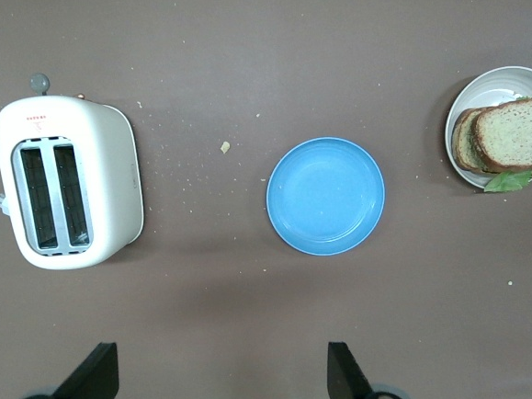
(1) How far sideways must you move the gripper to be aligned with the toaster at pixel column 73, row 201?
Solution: Left by 8.9 in.
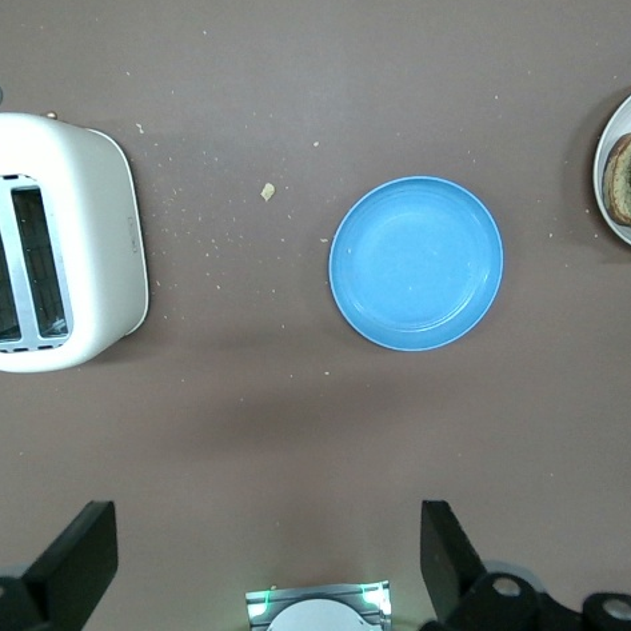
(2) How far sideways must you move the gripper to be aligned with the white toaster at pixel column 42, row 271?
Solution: Left by 9.0 in.
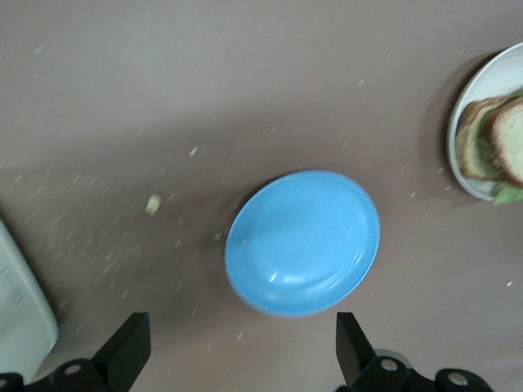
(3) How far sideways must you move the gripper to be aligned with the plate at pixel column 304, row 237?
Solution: Right by 2.4 in.
